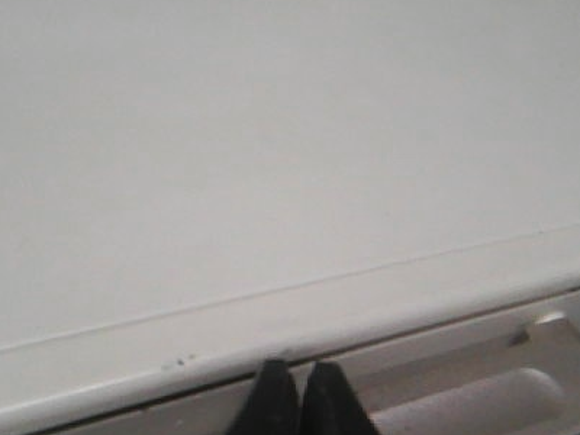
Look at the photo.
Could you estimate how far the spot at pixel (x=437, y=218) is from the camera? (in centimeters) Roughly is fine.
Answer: Around 16 cm
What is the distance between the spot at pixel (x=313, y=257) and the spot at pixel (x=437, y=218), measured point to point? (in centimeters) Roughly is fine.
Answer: Around 3 cm
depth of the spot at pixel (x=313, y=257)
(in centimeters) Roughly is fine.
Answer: Around 14 cm
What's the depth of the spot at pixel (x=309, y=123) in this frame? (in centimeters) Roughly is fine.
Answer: Around 19 cm
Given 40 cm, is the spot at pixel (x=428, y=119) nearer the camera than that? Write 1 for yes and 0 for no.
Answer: 1
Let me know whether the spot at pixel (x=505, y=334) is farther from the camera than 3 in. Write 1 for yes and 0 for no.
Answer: 1
